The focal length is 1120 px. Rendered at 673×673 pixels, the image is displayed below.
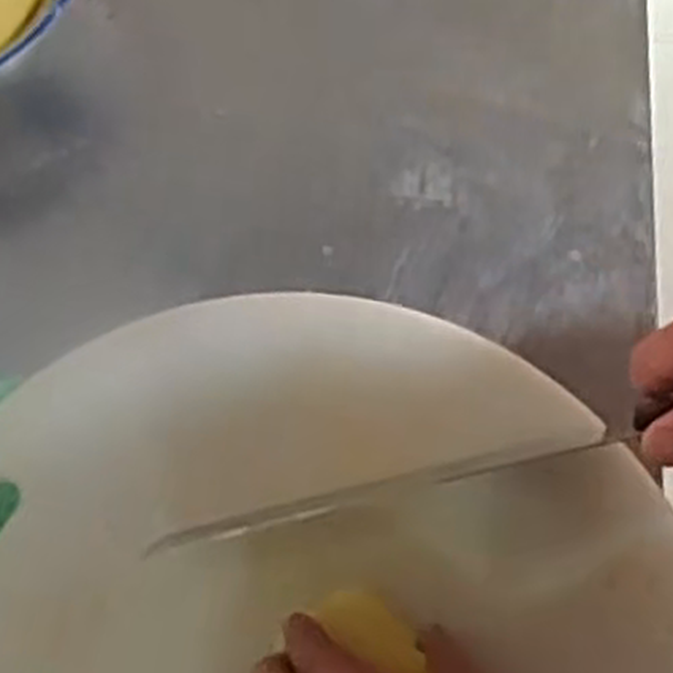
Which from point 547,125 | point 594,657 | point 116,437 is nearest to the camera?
point 594,657

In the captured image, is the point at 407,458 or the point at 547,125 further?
the point at 547,125

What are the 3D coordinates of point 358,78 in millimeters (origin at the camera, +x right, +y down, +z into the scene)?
(12, -143, 616)

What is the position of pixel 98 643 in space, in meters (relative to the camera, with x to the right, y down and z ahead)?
(-0.107, 0.138, 0.502)

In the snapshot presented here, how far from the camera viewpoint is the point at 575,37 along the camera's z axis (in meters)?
0.626

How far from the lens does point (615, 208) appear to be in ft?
1.913

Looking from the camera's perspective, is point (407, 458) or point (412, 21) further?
point (412, 21)

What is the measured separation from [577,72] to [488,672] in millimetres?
325

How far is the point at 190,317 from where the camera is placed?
541 mm

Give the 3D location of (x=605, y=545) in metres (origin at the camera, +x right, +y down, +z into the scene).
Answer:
(0.118, 0.091, 0.502)

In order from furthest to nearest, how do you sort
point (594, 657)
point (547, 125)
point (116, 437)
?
point (547, 125), point (116, 437), point (594, 657)

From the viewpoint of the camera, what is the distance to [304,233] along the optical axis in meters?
0.582

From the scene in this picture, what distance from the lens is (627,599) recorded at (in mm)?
491

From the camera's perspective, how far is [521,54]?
2.040 ft

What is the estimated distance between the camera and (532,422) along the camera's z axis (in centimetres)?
52.1

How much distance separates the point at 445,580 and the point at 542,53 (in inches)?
11.84

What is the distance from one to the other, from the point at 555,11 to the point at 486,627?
346 mm

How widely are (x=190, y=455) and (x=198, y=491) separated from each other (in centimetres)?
1.8

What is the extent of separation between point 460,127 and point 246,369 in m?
0.184

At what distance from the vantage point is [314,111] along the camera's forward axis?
0.608 m

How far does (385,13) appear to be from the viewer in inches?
24.99

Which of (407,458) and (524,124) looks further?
(524,124)

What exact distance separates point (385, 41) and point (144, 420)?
25.7 centimetres
